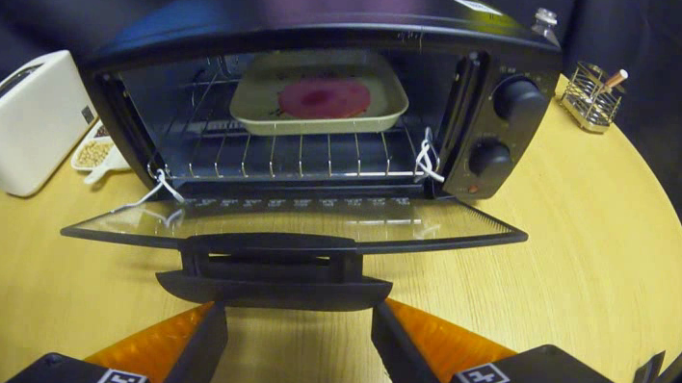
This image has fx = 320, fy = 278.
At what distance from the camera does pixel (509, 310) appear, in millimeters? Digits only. 228
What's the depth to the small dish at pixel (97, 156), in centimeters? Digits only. 32.8
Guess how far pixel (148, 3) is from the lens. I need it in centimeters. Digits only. 47.4
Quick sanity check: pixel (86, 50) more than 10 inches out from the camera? yes
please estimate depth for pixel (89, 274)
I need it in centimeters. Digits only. 23.3
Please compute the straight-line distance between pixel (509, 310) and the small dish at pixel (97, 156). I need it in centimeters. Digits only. 51.2
